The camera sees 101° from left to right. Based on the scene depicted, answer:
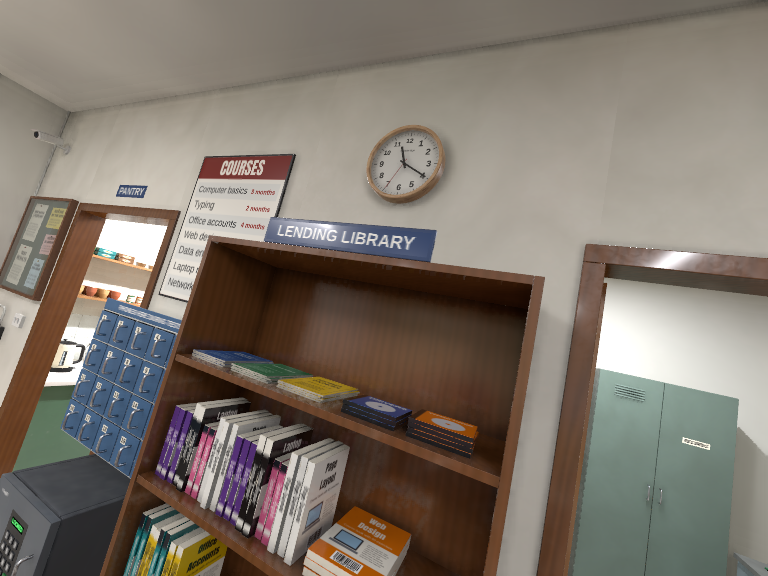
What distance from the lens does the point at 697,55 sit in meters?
0.92

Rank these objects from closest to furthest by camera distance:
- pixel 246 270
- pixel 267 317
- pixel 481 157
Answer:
pixel 481 157 < pixel 246 270 < pixel 267 317

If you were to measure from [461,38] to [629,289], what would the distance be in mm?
3071

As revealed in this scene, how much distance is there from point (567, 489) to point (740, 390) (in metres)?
3.22

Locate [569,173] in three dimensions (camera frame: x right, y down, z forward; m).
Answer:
(0.574, -0.354, 0.980)

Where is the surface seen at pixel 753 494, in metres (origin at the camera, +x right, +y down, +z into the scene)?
(2.964, 1.657, 2.543)

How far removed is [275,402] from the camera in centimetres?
116.8

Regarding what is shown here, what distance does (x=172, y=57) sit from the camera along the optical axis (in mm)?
1648

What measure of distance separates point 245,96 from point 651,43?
5.726 ft

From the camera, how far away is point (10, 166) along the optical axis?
230.4 cm

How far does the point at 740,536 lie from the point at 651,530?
84.0cm

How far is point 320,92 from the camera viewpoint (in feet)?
4.87

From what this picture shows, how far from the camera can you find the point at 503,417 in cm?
87.5

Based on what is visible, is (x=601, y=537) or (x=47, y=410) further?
(x=601, y=537)

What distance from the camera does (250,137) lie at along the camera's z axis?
1607 mm

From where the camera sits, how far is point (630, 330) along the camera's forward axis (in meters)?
3.08

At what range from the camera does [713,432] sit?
7.805 feet

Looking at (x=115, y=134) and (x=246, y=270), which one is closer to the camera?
(x=246, y=270)

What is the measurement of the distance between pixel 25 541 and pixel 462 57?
2.27 m

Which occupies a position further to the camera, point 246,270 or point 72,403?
point 72,403

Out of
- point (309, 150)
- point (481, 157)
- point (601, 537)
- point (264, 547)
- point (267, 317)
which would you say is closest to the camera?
point (264, 547)

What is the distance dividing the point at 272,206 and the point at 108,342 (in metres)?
0.90

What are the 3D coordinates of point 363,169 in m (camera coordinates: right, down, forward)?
(-0.083, -0.482, 1.288)
